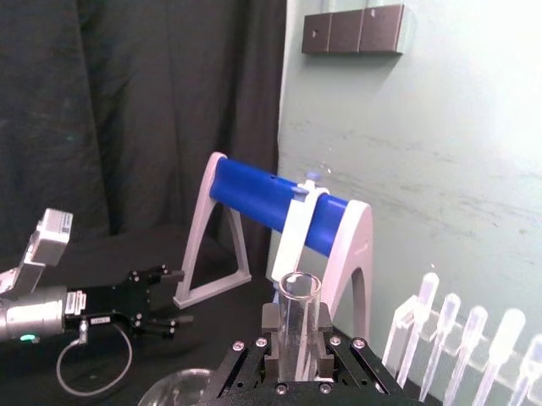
Does the test tube at x=298, y=317 lie beyond 0.3 m of the camera?
No.

Does the spot at pixel x=28, y=279 lie beyond 0.14 m of the camera?
Yes.

Does the spot at pixel x=62, y=294 lie beyond 0.8 m of the camera?
No.

